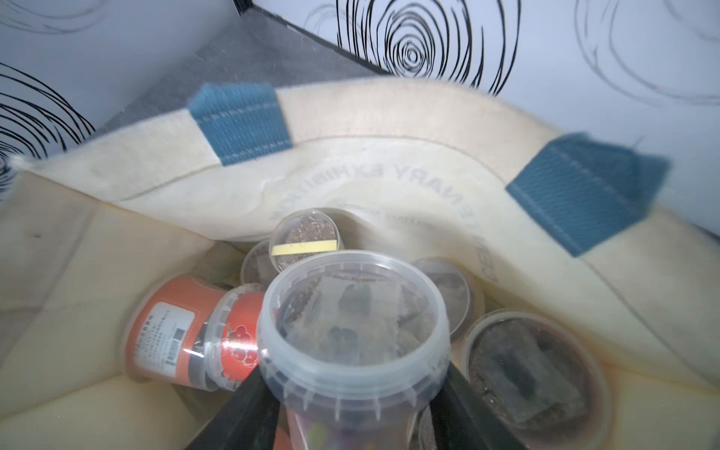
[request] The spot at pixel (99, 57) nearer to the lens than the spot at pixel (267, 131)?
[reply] no
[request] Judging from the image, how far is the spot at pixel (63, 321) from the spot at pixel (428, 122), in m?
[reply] 0.219 m
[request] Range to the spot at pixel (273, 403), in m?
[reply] 0.086 m
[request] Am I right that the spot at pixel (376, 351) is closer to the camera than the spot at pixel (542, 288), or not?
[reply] yes
